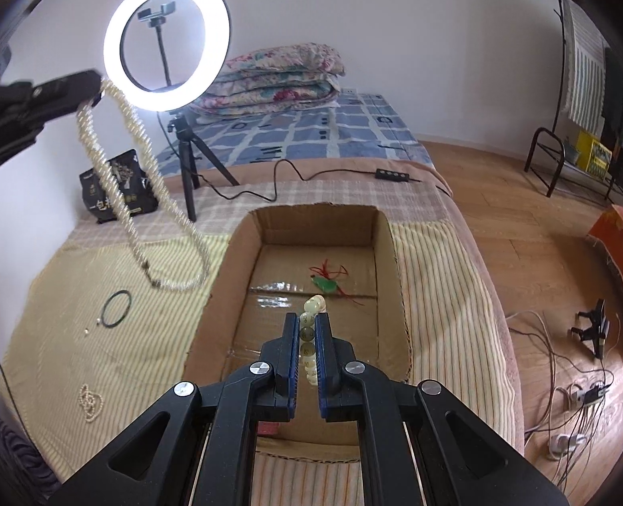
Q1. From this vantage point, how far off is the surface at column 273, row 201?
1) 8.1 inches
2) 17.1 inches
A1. 2)

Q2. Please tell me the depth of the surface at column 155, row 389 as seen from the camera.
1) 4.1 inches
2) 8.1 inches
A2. 2)

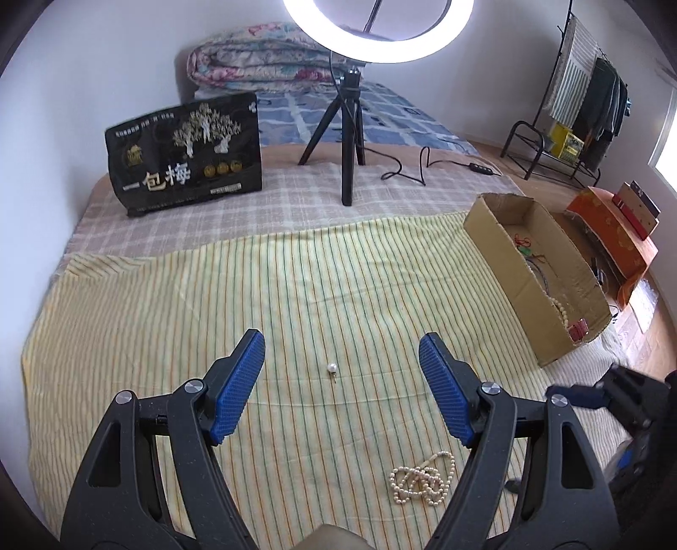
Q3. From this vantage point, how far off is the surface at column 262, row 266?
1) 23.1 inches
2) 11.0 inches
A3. 2)

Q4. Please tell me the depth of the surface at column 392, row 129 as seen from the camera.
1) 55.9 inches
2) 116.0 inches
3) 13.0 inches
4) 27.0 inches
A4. 4)

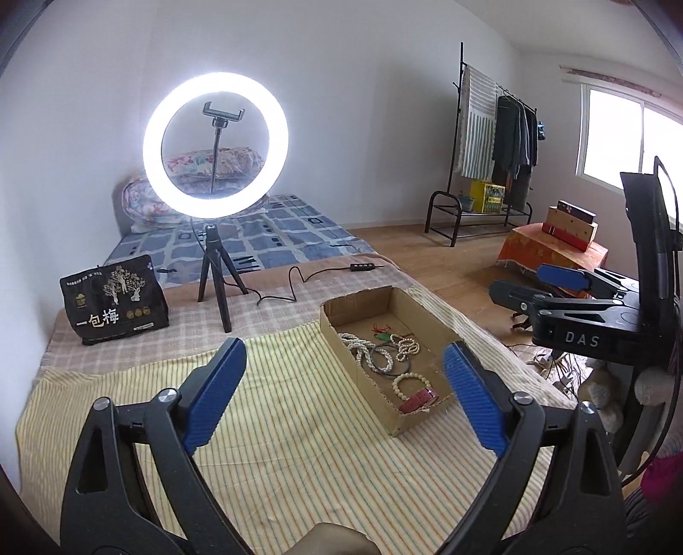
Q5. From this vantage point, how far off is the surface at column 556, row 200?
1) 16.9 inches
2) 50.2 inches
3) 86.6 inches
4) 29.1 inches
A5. 3)

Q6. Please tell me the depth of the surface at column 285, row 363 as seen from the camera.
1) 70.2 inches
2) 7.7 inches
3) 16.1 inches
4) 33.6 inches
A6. 3)

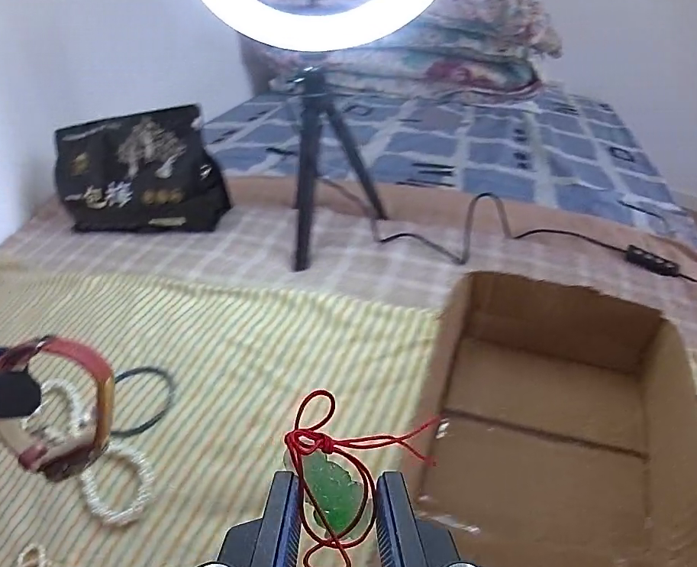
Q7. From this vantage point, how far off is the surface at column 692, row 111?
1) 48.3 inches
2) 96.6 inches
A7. 1)

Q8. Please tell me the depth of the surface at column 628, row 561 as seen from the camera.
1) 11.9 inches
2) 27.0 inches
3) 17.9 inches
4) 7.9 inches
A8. 4)

